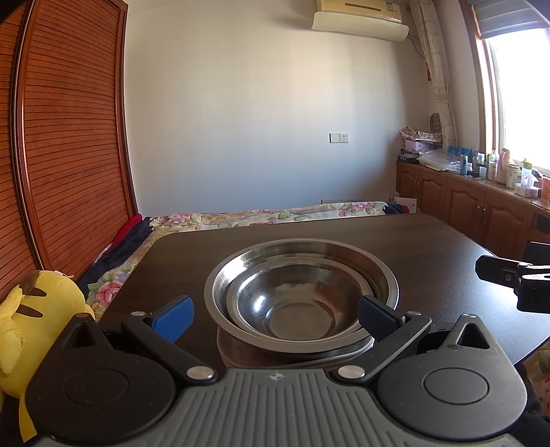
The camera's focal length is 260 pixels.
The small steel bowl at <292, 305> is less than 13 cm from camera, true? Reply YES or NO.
NO
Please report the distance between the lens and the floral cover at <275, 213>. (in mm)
Roughly 1479 mm.
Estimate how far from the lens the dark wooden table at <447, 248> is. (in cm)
Maybe 41.3 cm.
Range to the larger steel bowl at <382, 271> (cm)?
It's about 20.5 cm away.
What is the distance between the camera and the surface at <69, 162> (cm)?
69.2 cm.
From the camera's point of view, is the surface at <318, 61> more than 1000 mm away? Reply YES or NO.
YES
